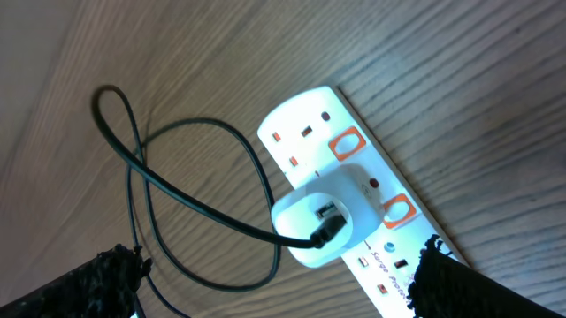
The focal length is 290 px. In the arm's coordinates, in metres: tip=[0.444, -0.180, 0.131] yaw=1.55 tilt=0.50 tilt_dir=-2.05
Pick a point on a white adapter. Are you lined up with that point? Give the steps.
White adapter: pixel (337, 194)
Where the gripper would land: (342, 192)
Gap right in the picture ~ -0.003 m
Gap up in the picture ~ -0.001 m
Picture right, in the arm's axes = (cos(yaw), sin(yaw)) = (cos(1.55), sin(1.55)) = (0.021, 1.000)
Picture up, in the arm's axes = (-sin(yaw), cos(yaw)) = (-1.000, 0.021)
Move = gap right * picture right + gap up * picture up = -0.003 * (0.021, 1.000) + (-0.001) * (-1.000, 0.021) = (0.001, -0.003) m
Goal = tip + move = (0.444, -0.180) + (0.001, -0.003) = (0.445, -0.183) m
Distance to move = sqrt(0.001**2 + (-0.003)**2) = 0.003 m
Lined up (within 0.02 m)? 0.003 < 0.02, so yes
